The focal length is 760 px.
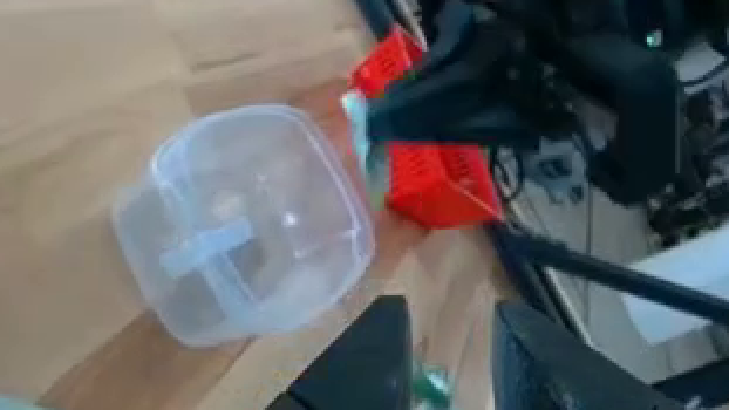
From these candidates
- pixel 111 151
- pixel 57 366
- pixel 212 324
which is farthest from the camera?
pixel 111 151

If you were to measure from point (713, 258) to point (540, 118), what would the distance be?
3.522 m

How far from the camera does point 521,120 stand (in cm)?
34.1

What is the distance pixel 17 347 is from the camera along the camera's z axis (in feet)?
0.839

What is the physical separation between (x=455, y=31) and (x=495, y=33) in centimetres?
2.4

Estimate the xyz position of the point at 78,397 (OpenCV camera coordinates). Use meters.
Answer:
(-0.099, 0.067, 0.267)

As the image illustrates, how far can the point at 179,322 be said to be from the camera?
0.319 meters

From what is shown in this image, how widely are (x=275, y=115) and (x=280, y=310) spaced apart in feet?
0.321

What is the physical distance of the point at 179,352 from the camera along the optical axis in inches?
12.54

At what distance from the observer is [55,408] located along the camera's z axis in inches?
10.11

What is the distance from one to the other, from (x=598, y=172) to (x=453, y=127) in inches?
2.71

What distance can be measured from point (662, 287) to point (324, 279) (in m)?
0.527

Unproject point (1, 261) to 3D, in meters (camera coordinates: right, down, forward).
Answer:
(-0.125, 0.019, 0.266)

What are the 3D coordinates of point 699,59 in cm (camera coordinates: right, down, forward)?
(16.1, -7.0, 35.8)

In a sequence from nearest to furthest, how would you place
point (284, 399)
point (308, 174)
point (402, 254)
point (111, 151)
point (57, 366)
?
point (284, 399)
point (57, 366)
point (111, 151)
point (308, 174)
point (402, 254)

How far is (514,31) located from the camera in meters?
0.333

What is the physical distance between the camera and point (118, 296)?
305mm

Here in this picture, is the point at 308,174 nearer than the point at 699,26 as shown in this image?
No

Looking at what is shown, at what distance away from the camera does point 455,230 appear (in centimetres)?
69.3

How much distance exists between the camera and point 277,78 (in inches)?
20.30

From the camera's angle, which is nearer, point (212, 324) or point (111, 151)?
point (212, 324)

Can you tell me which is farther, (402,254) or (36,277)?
(402,254)

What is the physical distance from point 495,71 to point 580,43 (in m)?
0.038
